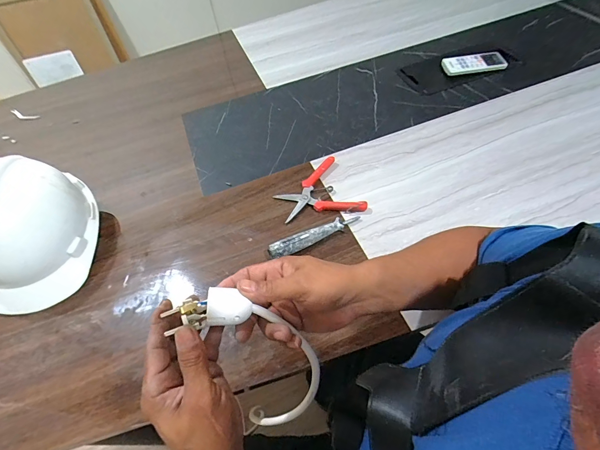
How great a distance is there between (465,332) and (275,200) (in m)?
0.423

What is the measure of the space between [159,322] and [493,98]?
79.5 cm

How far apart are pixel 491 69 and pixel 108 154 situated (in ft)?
3.075

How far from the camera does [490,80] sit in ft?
2.484

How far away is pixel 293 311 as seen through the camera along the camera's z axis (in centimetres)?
33.8

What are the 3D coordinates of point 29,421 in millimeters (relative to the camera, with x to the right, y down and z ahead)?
(-362, 263, 424)

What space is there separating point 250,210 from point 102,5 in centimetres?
228.6

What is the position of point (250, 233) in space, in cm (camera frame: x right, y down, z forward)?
(-8.9, 1.5, 57.2)

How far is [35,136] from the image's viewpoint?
80.6 centimetres

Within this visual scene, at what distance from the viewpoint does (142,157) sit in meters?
0.722

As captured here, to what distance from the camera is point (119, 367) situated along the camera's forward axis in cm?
45.5

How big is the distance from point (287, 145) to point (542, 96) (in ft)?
1.878

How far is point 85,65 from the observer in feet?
7.189

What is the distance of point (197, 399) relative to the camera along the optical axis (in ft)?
0.830

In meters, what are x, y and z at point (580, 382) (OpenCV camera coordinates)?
(0.151, 0.085, 0.171)

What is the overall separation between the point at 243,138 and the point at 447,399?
644 millimetres

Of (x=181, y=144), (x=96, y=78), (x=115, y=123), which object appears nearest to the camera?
(x=181, y=144)

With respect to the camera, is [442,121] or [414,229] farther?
[442,121]

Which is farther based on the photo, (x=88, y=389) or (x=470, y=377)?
(x=88, y=389)

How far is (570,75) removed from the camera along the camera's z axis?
0.728 meters

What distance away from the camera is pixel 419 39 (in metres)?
0.889

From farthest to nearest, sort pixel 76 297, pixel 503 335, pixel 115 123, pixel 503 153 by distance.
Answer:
pixel 115 123 → pixel 503 153 → pixel 76 297 → pixel 503 335

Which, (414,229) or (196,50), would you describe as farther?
(196,50)
